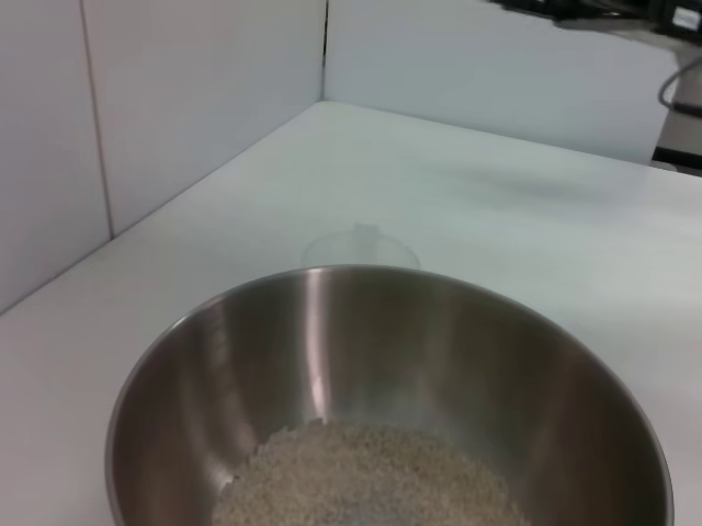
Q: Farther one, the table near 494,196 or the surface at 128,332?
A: The table near 494,196 sits farther back.
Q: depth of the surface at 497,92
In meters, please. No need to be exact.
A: Its depth is about 0.76 m.
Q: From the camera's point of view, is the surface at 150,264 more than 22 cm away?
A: yes
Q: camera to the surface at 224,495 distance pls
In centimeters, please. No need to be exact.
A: About 33 cm.
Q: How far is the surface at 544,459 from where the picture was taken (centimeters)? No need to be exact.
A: 33 cm, roughly.
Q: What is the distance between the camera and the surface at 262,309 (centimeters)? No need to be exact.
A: Maybe 35 cm.
